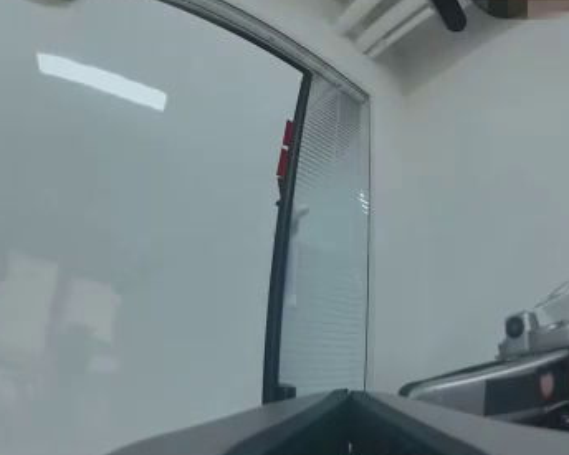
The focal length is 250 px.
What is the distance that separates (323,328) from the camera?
2.219ft

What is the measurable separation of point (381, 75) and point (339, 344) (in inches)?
58.34

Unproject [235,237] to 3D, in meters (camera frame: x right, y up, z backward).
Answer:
(-0.062, -0.012, -0.325)

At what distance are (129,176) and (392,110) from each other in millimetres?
1362

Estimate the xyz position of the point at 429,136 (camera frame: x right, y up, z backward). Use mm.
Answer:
(699, 487, -1102)

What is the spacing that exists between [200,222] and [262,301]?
123mm

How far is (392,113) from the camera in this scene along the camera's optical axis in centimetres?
124.1

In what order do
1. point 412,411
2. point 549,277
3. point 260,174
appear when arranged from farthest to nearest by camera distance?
point 549,277, point 260,174, point 412,411

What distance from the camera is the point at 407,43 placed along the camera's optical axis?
60.37 inches

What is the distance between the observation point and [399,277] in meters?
0.868

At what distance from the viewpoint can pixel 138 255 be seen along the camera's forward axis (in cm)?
26.6

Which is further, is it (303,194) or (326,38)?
(326,38)

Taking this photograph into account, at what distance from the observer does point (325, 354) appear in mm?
647

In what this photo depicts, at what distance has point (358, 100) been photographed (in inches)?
45.46

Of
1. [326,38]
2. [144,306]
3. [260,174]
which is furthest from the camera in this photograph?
[326,38]

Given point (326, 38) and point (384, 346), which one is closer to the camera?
point (384, 346)

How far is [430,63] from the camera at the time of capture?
1.263 m

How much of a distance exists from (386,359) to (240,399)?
0.655 meters

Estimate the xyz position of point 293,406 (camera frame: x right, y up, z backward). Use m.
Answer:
(0.000, -0.068, -0.082)

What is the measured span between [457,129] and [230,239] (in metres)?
1.171

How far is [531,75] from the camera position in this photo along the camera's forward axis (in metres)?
0.687

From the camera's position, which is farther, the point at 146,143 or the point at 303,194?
the point at 303,194

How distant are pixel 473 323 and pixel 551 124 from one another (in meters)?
0.828
